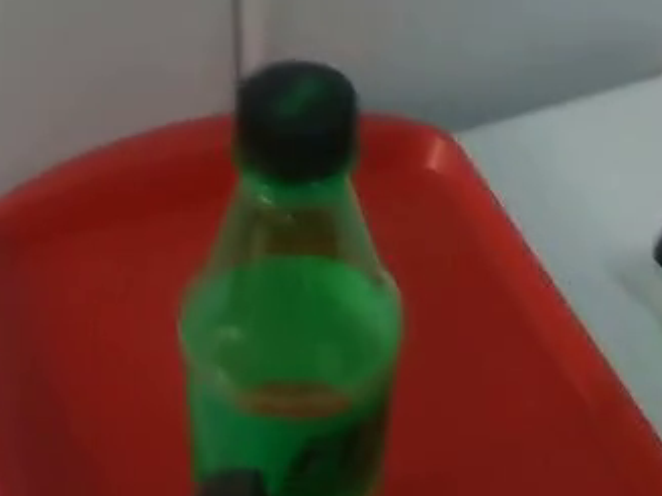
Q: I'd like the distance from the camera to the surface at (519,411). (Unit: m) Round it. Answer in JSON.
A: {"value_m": 0.52}
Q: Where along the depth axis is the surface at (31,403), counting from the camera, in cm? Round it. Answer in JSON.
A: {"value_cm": 52}
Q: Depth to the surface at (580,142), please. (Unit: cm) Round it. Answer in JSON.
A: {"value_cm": 66}
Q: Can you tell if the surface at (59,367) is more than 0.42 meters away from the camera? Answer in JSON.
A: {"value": true}
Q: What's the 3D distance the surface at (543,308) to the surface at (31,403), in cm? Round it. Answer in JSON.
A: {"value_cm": 23}
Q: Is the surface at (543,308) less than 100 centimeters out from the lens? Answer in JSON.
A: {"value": true}
